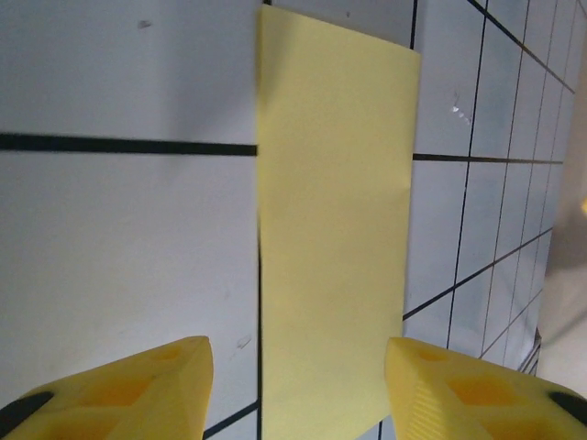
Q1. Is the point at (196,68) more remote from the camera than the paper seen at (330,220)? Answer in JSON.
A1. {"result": false}

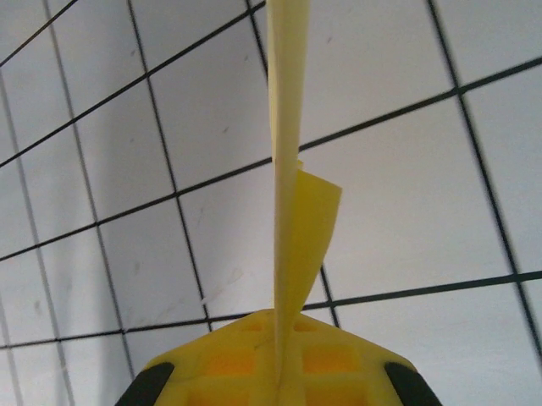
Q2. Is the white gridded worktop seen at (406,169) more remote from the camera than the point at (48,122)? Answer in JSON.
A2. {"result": false}

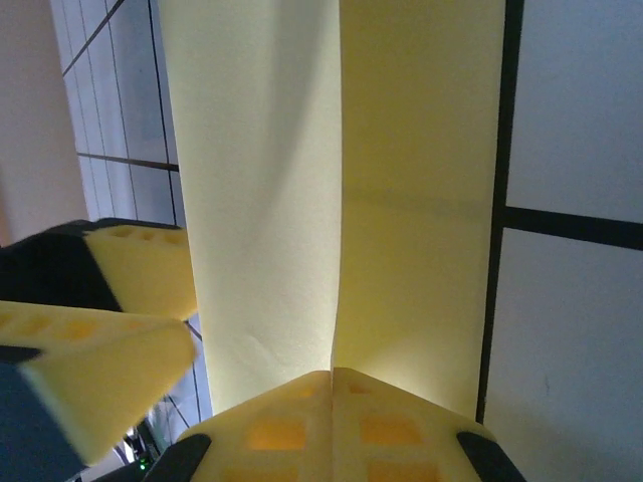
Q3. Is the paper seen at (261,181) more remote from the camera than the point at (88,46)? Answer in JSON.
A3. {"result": false}

